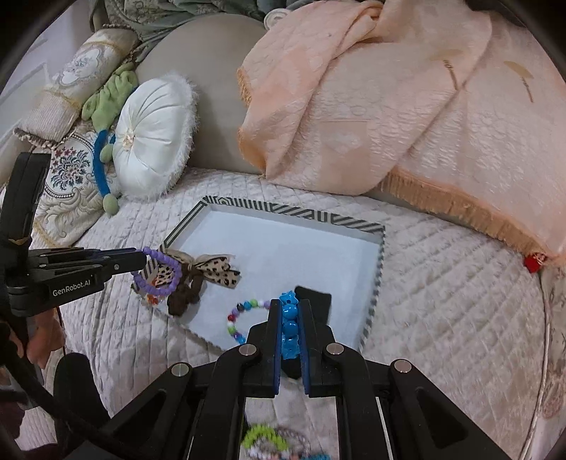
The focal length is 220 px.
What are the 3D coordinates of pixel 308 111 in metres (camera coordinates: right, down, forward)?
(0.042, -0.251, 0.334)

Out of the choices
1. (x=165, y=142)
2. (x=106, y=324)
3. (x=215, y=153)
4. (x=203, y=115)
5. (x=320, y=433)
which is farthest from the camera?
(x=215, y=153)

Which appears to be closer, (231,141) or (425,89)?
(425,89)

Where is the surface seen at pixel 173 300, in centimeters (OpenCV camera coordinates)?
(-15.2, 6.7, 26.7)

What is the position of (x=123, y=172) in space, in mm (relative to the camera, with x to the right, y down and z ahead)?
(-470, -230, 478)

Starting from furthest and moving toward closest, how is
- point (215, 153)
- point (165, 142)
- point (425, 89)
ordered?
1. point (215, 153)
2. point (165, 142)
3. point (425, 89)

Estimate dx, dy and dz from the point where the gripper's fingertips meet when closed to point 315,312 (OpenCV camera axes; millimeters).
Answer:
(32, 29, 96)

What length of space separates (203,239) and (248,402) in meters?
0.274

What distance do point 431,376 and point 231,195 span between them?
0.471 metres

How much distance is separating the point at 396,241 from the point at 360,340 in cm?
17.5

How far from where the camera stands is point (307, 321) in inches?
3.81

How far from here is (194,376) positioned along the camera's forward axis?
0.061 m

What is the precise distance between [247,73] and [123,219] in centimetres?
48.9

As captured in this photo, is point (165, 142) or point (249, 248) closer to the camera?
point (249, 248)

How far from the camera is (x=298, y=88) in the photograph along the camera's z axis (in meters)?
0.297

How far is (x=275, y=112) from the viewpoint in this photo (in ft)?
1.090

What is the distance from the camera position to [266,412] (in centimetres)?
18.3

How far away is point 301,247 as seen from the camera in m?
0.322

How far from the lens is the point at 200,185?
51.2cm

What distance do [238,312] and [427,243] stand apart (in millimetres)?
298

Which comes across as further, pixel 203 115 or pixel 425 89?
pixel 203 115

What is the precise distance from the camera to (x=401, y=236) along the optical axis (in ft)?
1.016

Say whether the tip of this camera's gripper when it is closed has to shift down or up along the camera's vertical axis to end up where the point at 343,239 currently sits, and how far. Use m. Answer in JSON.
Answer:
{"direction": "up", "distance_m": 0.054}

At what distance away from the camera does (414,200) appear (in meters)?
0.312

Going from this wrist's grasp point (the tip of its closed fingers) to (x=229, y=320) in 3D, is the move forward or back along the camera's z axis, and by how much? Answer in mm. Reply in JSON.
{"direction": "forward", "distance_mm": 127}

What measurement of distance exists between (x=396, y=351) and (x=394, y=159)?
26.7cm

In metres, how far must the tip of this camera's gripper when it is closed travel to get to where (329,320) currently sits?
0.133
